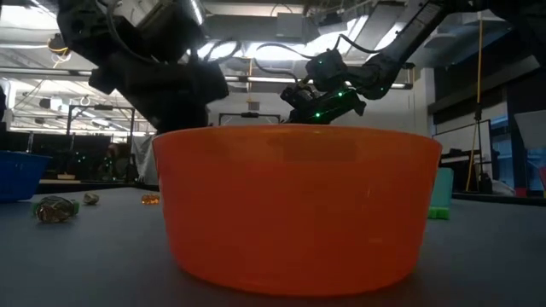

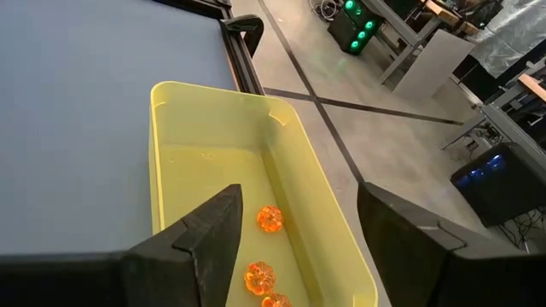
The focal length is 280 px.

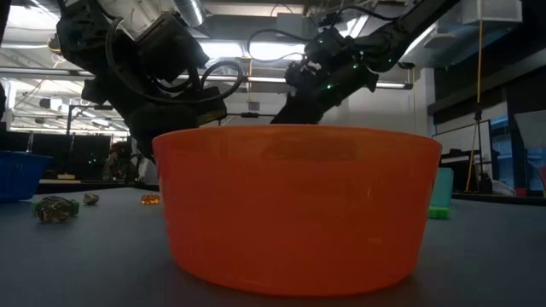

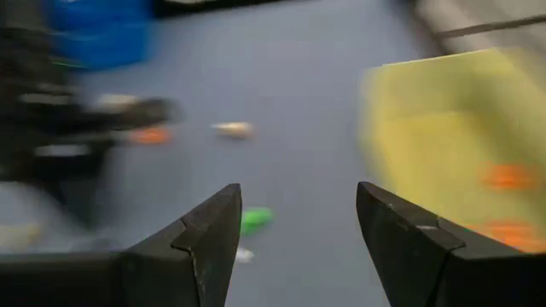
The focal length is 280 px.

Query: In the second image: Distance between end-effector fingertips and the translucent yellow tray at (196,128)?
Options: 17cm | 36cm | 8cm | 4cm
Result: 17cm
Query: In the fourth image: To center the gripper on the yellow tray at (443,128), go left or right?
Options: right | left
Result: right
